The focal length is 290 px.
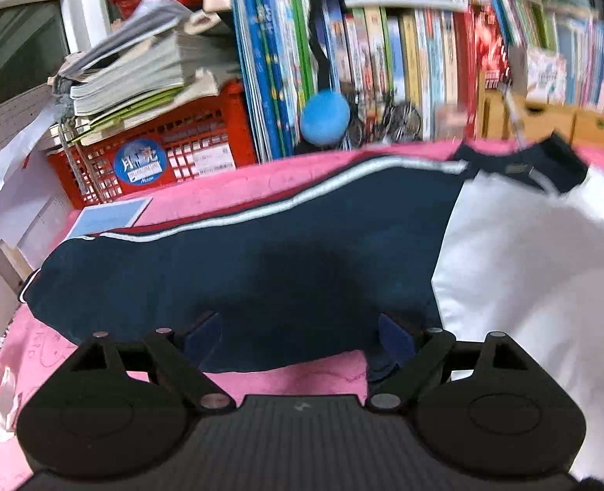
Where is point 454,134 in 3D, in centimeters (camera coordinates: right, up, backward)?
(24.5, 17.8, -39.5)

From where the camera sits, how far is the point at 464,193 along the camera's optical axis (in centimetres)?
26.0

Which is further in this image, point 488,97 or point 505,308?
point 488,97

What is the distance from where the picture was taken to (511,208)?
234 mm

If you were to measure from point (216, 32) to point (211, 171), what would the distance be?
0.203 m

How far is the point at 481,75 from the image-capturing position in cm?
33.2

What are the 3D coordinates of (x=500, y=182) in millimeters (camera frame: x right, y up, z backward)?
(223, 71, -266)

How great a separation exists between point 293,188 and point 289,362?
201mm

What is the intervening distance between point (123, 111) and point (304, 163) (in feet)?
0.816

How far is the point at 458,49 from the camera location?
1.069 feet

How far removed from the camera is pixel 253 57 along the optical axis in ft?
1.044

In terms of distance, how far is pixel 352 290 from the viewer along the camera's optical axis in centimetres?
20.3

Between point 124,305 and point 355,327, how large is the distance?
0.203 metres

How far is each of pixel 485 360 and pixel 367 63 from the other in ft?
1.380

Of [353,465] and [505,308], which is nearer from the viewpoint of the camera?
[353,465]

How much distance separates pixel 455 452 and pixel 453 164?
1.090 ft

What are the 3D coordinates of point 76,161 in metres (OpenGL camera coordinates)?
(-0.358, 0.134, -0.343)

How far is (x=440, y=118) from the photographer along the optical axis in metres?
0.395

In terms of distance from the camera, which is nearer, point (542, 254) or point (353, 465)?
point (353, 465)

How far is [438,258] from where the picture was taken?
0.686ft

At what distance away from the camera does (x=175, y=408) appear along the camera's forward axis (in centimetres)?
5.5

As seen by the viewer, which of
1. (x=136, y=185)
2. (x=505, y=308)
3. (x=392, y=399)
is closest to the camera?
(x=392, y=399)

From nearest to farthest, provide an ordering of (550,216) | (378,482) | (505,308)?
(378,482)
(505,308)
(550,216)
